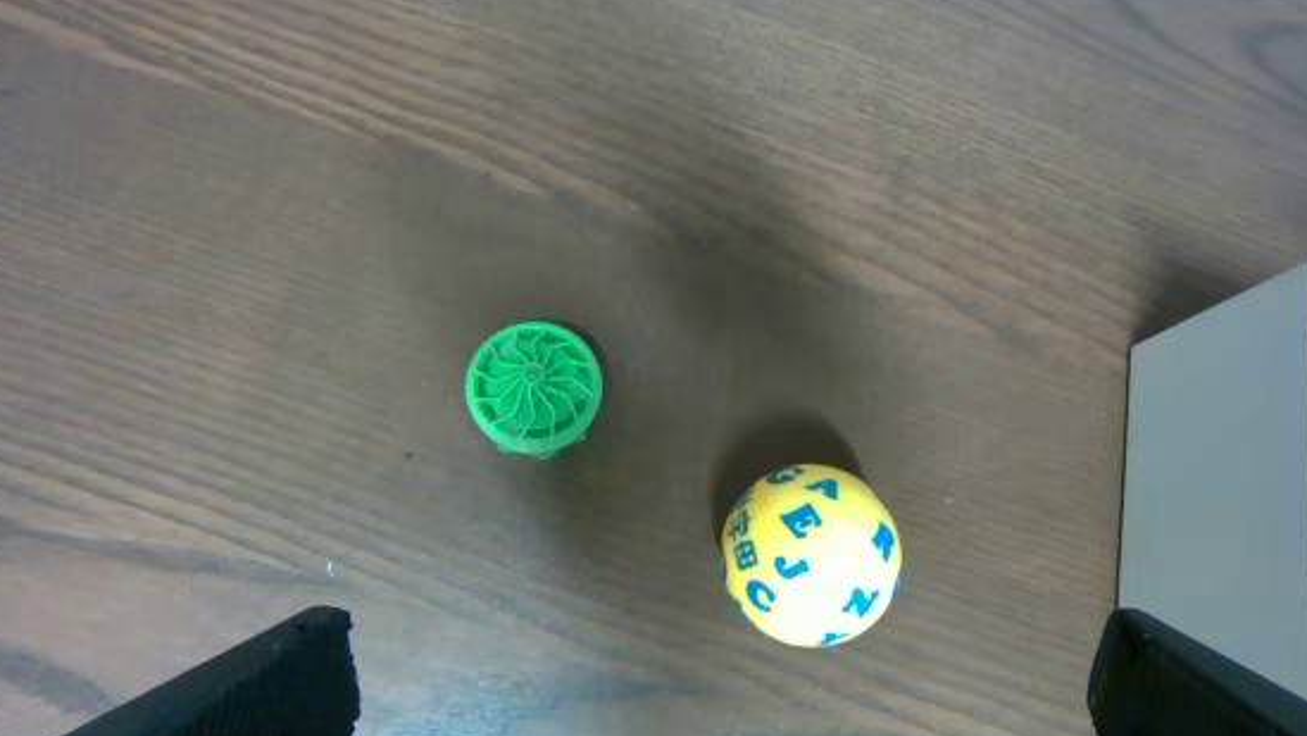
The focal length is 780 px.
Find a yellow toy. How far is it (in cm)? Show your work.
Location: (810, 532)
Edge pixels: (811, 465), (811, 646)
Size in the image = 646 − 465 = 181 px
True size ≈ 6.3 cm
Depth = focal length × true size / size in the image = 780 × 6.3 / 181 = 27.1 cm
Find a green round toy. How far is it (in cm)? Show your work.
Location: (534, 368)
Edge pixels: (467, 390), (601, 390)
Size in the image = 601 − 467 = 134 px
True size ≈ 5.1 cm
Depth = focal length × true size / size in the image = 780 × 5.1 / 134 = 29.7 cm
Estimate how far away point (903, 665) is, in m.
0.316
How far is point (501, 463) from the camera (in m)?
0.313
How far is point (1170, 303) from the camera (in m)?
0.395
